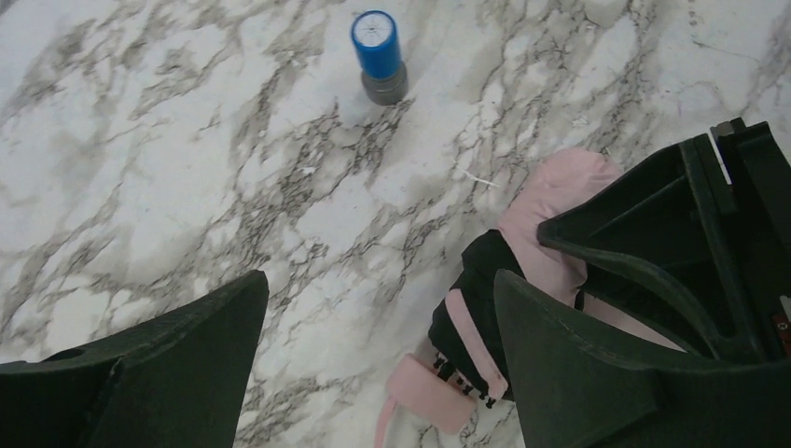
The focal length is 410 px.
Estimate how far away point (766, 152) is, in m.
0.140
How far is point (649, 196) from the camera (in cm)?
18.3
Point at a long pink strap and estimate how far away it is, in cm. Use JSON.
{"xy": [484, 363], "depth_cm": 20.7}
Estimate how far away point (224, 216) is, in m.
0.291
